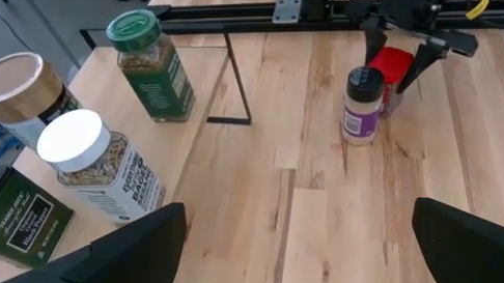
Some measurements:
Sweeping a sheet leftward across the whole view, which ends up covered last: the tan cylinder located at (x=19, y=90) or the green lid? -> the tan cylinder
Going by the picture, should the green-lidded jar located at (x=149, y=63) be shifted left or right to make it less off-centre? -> right
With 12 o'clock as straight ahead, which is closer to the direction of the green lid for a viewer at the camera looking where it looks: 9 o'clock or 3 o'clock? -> 9 o'clock
